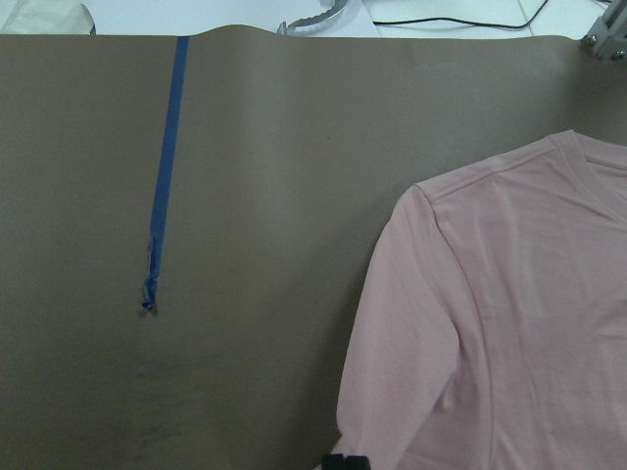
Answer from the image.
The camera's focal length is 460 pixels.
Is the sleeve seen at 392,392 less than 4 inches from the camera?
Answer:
no
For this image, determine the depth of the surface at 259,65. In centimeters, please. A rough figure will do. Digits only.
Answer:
38
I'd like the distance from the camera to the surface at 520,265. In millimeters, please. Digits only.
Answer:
309
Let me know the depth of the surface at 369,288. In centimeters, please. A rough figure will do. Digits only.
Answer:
27
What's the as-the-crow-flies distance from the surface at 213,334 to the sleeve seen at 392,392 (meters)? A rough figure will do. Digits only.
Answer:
0.11
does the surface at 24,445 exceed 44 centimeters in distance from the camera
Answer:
no
